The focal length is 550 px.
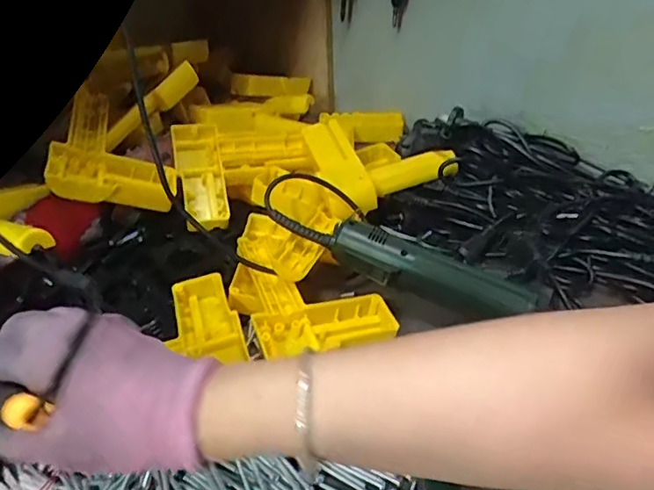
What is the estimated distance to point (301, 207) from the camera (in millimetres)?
559

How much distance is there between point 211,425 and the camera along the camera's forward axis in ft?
0.854

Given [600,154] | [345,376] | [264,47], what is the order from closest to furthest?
[345,376] → [600,154] → [264,47]

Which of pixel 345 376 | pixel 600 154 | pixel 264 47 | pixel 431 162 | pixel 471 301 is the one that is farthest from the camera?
pixel 264 47

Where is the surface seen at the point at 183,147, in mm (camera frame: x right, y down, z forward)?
(-158, -108, 603)

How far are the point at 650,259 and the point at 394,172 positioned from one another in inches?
10.06

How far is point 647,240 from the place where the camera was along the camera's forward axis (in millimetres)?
533

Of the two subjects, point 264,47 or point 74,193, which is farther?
point 264,47

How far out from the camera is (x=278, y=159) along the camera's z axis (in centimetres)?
62.0

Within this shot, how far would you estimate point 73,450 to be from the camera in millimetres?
267

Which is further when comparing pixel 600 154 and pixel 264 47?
pixel 264 47

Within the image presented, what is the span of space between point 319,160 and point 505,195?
7.69 inches

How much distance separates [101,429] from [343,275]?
0.953ft

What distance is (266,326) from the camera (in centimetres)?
44.5

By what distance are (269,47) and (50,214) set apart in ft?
1.365

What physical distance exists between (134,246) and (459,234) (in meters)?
0.333

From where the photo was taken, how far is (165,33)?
0.778 meters

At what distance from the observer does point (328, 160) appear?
1.860ft

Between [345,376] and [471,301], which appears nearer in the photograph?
[345,376]

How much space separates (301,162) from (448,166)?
162mm

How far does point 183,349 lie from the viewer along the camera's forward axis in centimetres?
42.9

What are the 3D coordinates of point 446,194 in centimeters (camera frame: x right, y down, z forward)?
(12.6, -5.3, 58.1)

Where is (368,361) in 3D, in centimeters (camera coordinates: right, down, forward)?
(2.1, 5.7, 27.0)
